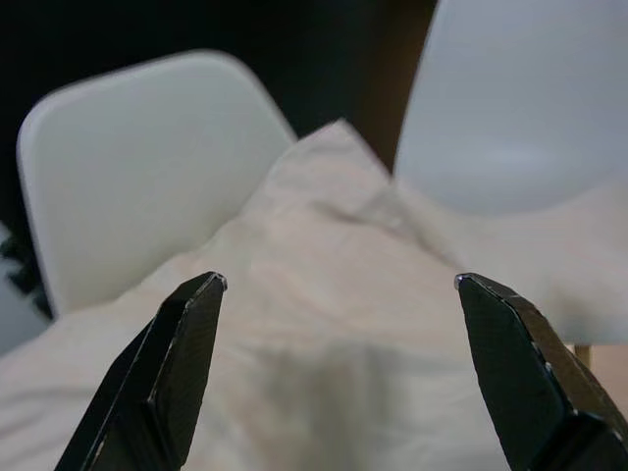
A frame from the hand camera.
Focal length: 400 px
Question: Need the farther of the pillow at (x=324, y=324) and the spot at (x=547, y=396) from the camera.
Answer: The pillow at (x=324, y=324).

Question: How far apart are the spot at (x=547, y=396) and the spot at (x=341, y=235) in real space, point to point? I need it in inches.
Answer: Around 14.1 inches.

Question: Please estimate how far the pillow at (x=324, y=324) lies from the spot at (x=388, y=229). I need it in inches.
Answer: Around 5.4 inches.

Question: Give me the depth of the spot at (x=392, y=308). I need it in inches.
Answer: Around 15.1 inches.

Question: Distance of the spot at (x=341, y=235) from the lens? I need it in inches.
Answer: Around 16.9 inches.

